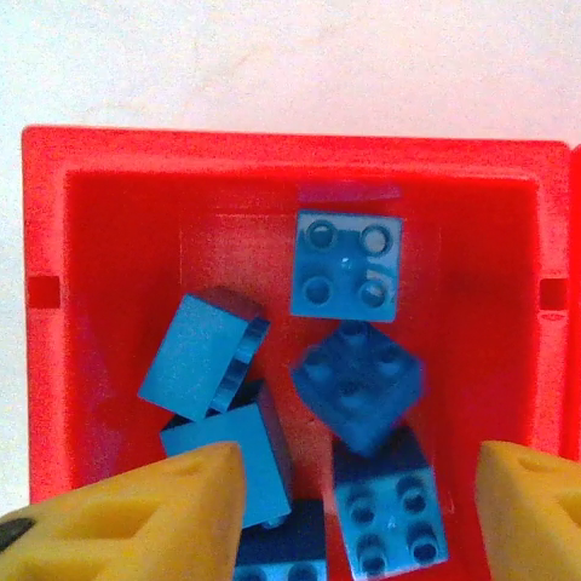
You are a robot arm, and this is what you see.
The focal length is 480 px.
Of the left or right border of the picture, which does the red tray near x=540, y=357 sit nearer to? Right.
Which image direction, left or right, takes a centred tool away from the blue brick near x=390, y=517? Left.
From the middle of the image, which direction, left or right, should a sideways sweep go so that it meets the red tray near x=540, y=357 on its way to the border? Right.
